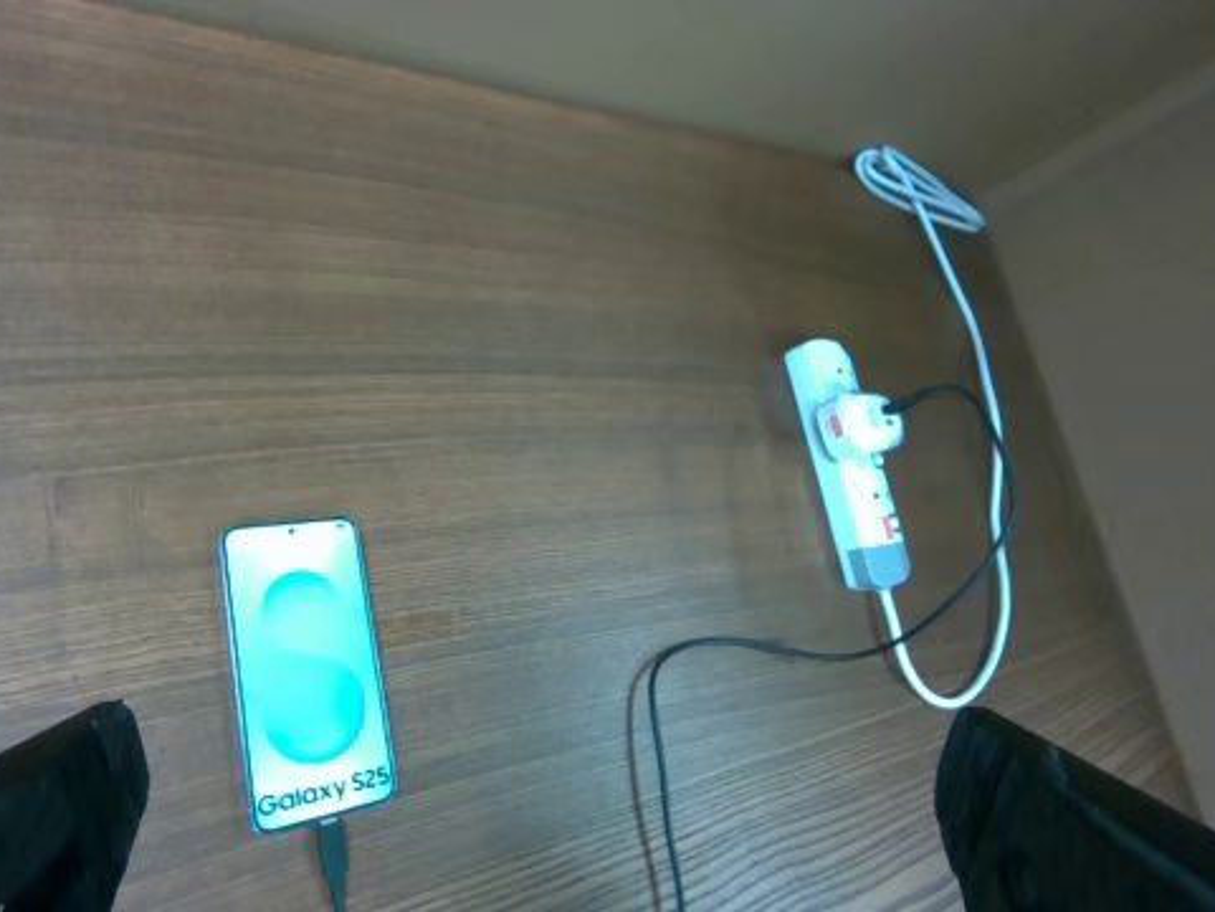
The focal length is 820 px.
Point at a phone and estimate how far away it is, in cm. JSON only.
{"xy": [307, 670], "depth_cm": 40.5}
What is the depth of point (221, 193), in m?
0.467
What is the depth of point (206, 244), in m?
0.453
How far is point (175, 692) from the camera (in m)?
0.379
